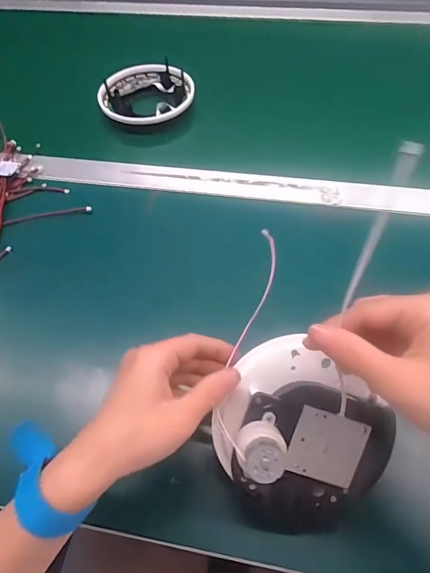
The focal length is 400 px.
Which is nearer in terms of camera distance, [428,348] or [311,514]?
[428,348]

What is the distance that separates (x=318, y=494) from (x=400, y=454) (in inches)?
3.34

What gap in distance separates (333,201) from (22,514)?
406mm

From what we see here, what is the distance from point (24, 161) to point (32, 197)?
64 mm

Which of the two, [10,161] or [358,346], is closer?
[358,346]

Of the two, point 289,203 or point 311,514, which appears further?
point 289,203

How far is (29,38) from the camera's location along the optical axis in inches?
37.55

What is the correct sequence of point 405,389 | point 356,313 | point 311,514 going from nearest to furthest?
point 405,389 → point 356,313 → point 311,514

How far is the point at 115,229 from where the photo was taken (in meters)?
0.45

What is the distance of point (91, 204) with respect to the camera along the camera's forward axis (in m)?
0.46

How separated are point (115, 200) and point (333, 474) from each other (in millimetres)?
355

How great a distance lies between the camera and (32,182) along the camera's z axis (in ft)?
1.62

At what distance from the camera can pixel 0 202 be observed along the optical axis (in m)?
0.47

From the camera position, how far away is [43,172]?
503 millimetres

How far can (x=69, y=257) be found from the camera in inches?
17.24

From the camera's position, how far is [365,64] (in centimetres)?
102.6

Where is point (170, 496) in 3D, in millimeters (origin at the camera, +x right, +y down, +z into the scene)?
(-34, 162, 308)

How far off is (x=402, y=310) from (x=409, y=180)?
101.5 cm

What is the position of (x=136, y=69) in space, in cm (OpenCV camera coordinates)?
(-11.5, -32.1, 59.0)

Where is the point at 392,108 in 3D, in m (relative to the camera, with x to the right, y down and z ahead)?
(0.460, -0.462, 1.039)

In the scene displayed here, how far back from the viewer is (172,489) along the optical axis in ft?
1.02

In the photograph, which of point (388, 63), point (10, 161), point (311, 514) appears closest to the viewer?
point (311, 514)

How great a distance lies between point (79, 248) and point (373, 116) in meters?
0.94
